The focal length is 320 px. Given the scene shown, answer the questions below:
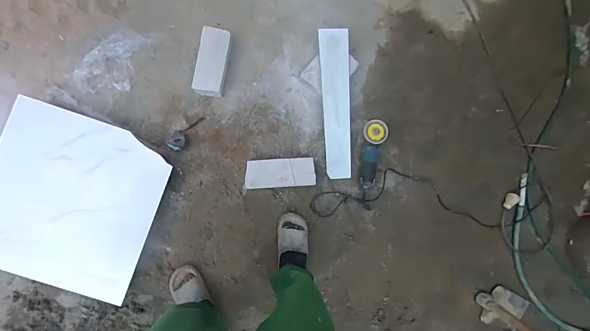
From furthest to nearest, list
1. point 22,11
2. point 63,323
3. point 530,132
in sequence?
point 530,132 > point 22,11 > point 63,323

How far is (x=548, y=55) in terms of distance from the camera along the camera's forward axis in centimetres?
150.8

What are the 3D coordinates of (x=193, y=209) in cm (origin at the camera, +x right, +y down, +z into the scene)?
(-41.5, 17.7, 130.6)

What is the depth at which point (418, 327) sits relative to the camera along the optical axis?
1376 mm

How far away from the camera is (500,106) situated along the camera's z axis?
1.508 m

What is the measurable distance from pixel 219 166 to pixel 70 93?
68.3 cm

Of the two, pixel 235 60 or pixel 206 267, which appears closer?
pixel 206 267

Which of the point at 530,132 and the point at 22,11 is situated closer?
the point at 22,11

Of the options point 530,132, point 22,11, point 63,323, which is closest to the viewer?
point 63,323

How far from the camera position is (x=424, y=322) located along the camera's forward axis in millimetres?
1380

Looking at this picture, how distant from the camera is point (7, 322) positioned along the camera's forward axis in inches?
46.52

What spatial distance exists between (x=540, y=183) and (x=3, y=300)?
7.450ft

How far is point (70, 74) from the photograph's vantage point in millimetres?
1320

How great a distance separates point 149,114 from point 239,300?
85.1 cm

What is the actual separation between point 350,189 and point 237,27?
0.878 m

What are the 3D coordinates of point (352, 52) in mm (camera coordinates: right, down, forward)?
(263, -519, 1467)

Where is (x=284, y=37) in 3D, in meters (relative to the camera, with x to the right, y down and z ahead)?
(-0.046, -0.584, 1.457)

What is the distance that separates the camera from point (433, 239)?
142.7 cm

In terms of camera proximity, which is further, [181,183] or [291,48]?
[291,48]

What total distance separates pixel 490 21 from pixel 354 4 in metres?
0.783

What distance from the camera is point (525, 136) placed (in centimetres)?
150.9

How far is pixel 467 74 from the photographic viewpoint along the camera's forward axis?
1.490m

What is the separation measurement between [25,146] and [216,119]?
2.299 ft
